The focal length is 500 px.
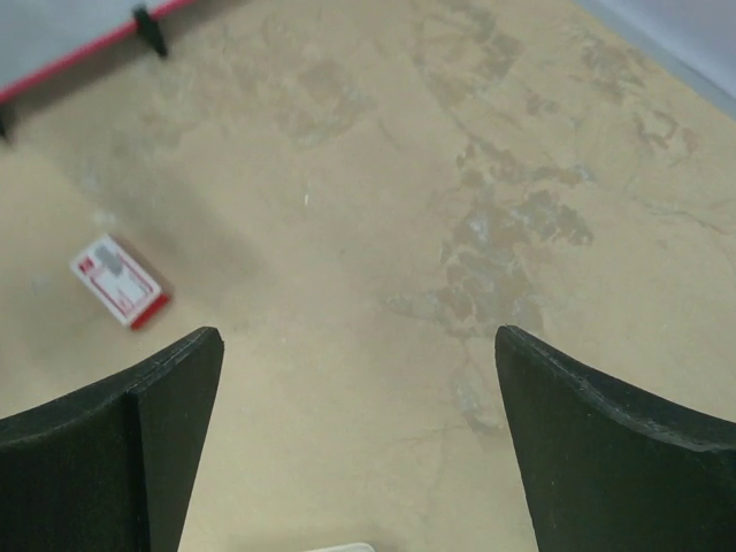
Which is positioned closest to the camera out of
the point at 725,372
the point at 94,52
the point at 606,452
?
the point at 606,452

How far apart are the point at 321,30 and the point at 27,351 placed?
1.189ft

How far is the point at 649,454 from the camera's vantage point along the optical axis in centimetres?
7.0

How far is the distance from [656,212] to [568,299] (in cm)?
10.9

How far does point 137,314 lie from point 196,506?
0.450 feet

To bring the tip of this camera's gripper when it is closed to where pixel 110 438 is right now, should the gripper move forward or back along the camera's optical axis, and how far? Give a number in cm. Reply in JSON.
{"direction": "back", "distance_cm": 6.6}

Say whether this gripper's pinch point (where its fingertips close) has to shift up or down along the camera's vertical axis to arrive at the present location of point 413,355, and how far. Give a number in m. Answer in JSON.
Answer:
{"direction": "down", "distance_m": 0.040}

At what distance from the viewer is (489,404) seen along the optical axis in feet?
1.144

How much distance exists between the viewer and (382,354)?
14.14 inches

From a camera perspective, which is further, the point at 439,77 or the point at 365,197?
the point at 439,77

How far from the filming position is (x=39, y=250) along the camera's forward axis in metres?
0.383

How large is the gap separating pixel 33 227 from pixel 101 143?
8.8 centimetres

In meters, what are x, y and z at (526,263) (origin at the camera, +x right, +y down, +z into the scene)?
(0.121, -0.009, 0.385)

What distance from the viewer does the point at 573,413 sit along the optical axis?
0.095 m

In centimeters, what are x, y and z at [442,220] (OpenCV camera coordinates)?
(5.8, -4.4, 39.6)

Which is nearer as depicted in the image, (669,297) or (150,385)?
(150,385)

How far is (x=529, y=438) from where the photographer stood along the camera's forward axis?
0.119 metres

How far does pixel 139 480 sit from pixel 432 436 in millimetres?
272

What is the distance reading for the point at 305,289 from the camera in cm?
37.5

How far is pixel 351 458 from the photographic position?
1.100 ft

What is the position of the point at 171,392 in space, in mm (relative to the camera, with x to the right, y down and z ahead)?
(-43, 26, 109)

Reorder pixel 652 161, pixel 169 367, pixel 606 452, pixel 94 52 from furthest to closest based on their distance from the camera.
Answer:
pixel 94 52 > pixel 652 161 > pixel 169 367 > pixel 606 452

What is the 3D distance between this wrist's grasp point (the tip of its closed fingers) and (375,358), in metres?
0.213

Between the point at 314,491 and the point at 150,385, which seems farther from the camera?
the point at 314,491

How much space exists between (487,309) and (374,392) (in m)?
0.104

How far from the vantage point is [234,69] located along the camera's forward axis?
17.45 inches

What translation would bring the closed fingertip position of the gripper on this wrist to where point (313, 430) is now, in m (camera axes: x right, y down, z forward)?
(-0.034, 0.089, 0.191)
